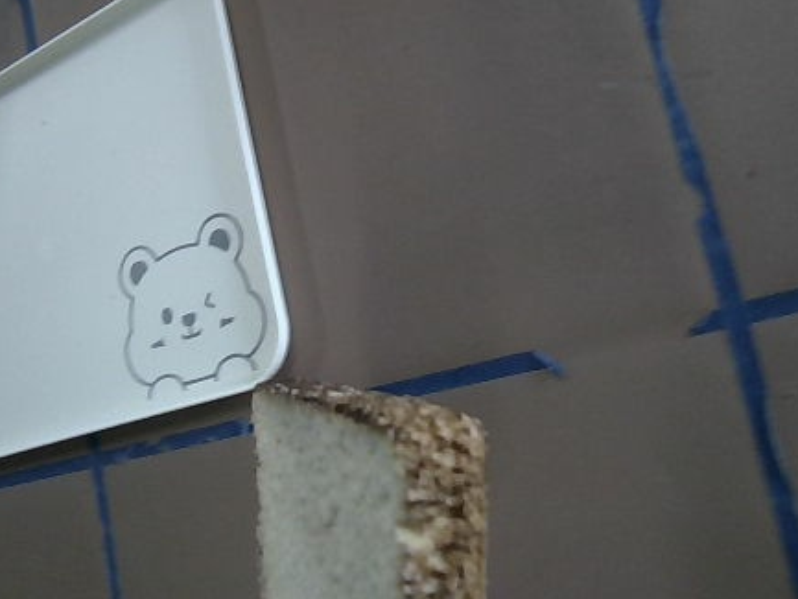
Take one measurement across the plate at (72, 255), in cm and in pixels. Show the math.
Real span ≈ 27.2 cm
Opposite edges: (21, 59), (100, 428)
Apparent span = √((100 - 21)² + (428 - 59)²) = 377 px
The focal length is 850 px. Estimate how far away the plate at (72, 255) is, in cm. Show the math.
Depth = focal length · real span / apparent span = 850 · 27.2 / 377 = 61.3 cm
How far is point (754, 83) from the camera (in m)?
0.366
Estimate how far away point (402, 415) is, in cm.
12.5
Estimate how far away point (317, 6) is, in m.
0.486
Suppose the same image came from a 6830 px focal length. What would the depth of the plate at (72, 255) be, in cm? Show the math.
Depth = focal length · real span / apparent span = 6830 · 27.2 / 377 = 492.8 cm
